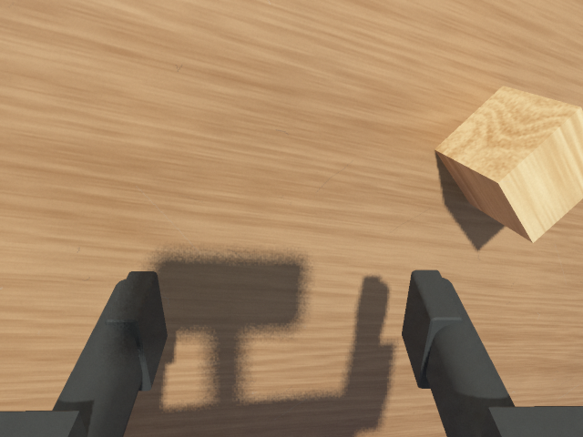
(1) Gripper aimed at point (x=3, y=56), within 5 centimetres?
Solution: no
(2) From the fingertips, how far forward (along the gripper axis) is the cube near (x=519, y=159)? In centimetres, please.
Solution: 2.8
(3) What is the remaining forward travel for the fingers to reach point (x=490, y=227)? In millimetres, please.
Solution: 68
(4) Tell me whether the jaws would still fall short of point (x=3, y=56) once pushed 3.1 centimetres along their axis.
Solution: no
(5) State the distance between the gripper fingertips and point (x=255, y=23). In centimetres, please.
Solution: 8.7
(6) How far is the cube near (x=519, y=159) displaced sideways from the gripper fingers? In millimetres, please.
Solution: right: 78
